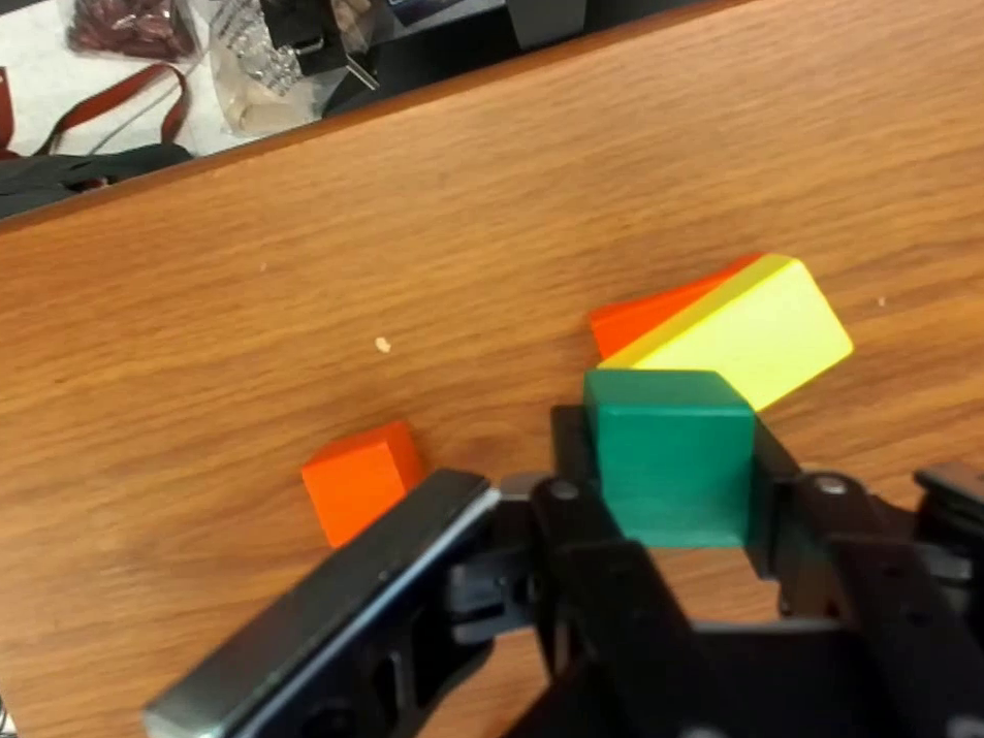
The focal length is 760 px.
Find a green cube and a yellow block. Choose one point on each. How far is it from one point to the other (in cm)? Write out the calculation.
Green cube: at (669, 416), depth: about 14.5 cm
Yellow block: at (761, 333), depth: about 19.8 cm
Difference across the image: about 3.8 cm
Depth difference = 19.8 - 14.5 = 5.3 cm
Total distance = sqrt(difference across the image^2 + depth difference^2) = sqrt(3.8^2 + 5.3^2) = 6.5 cm
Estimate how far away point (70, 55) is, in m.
1.018
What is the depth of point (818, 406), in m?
0.263
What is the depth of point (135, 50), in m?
1.012
